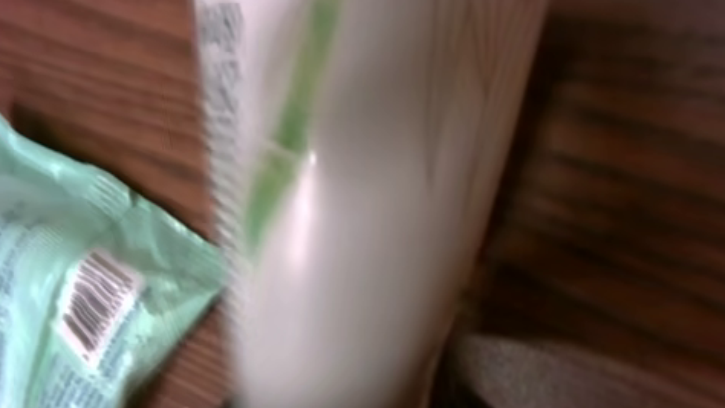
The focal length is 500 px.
the spot at 555,75 range from camera	92mm
the spot at 604,382 range from camera	102mm
the spot at 172,139 range from camera	126mm
the spot at 323,405 range from camera	75mm
